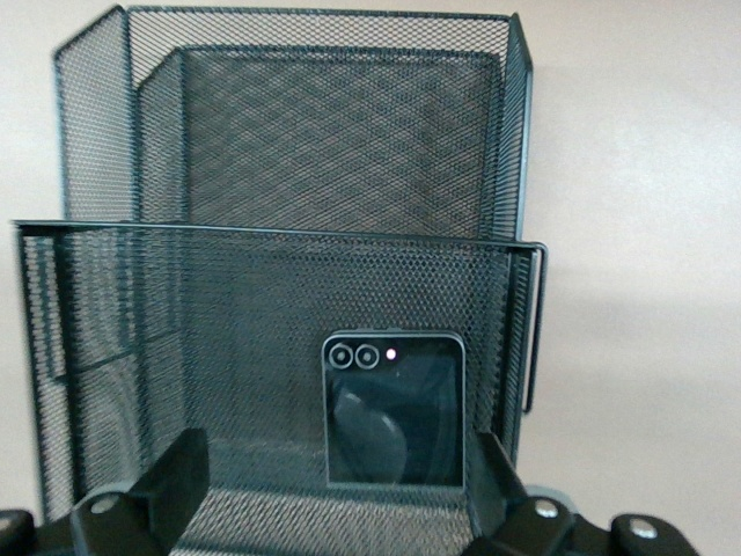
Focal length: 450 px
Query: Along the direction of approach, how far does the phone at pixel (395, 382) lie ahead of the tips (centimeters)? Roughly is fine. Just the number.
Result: 6
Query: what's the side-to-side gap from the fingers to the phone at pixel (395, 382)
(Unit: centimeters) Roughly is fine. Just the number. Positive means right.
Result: 2
